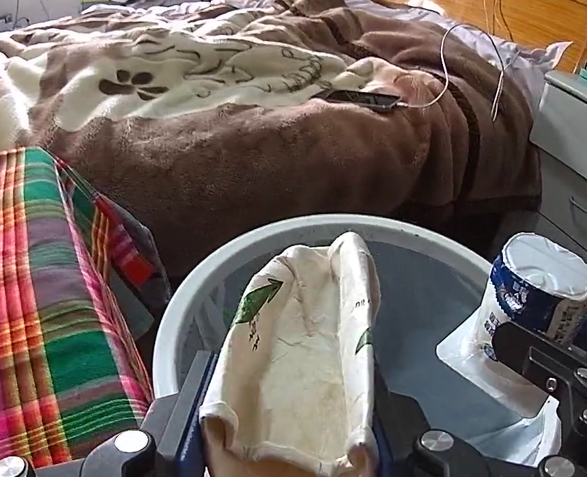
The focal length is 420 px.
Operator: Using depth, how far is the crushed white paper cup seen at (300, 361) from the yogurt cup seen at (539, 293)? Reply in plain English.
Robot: It comes to 9.8 centimeters.
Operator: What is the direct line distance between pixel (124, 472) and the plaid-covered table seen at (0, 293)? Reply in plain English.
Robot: 21.0 centimeters
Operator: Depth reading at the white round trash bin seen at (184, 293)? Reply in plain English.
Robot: It's roughly 22.9 centimeters from the lens.
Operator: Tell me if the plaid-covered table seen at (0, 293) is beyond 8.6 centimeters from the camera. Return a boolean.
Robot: True
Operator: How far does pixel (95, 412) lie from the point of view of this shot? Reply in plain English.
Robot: Roughly 16.6 centimeters from the viewpoint.
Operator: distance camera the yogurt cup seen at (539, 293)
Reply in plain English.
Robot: It's about 13.9 centimeters away.
